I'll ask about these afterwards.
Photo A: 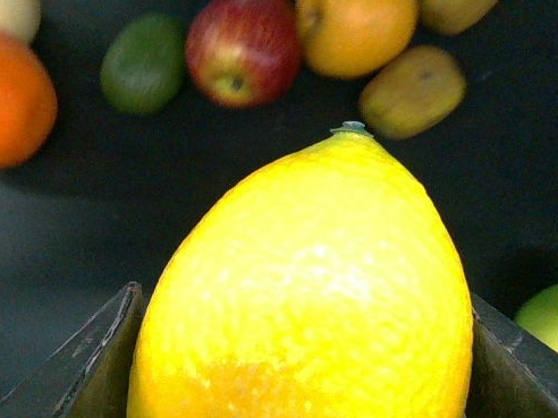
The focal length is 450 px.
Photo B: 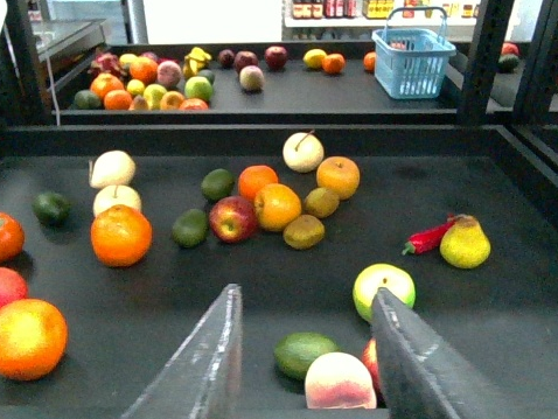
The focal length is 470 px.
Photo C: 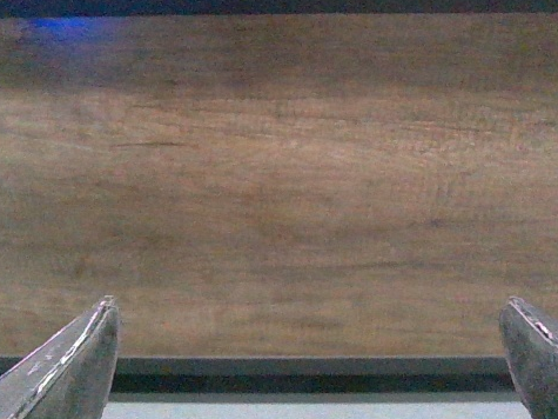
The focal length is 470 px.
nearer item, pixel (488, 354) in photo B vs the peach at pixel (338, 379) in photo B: The peach at pixel (338, 379) in photo B
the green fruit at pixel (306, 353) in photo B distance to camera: 56 centimetres
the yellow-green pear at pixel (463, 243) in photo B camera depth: 75 centimetres
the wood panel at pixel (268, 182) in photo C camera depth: 46 centimetres
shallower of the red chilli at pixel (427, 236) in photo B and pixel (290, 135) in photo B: The red chilli at pixel (427, 236) in photo B
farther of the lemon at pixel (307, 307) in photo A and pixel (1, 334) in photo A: Pixel (1, 334) in photo A
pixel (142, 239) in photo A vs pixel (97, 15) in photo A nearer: Pixel (142, 239) in photo A
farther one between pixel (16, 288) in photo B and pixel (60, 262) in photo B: Pixel (60, 262) in photo B
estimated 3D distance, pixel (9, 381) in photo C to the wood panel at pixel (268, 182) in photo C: 39 centimetres
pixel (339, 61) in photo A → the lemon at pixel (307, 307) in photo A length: 29 centimetres
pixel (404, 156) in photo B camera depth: 112 centimetres
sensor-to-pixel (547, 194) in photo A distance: 34 centimetres
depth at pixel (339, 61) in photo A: 33 centimetres
